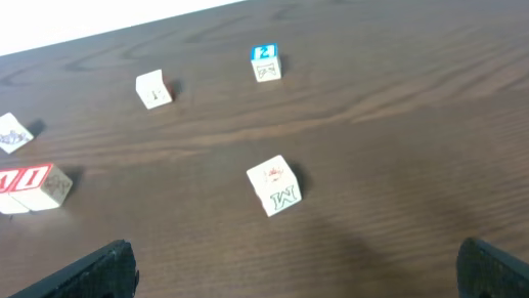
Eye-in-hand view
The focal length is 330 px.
### Along the gripper's pointing direction, would the white block at pixel 4,130 lie beyond a 640 mm advance? (Y/N)
N.

### I need to line up with the white block at pixel 4,130. How far sideways? In millimeters, please. Leave out the unit. Positive means right.
-321

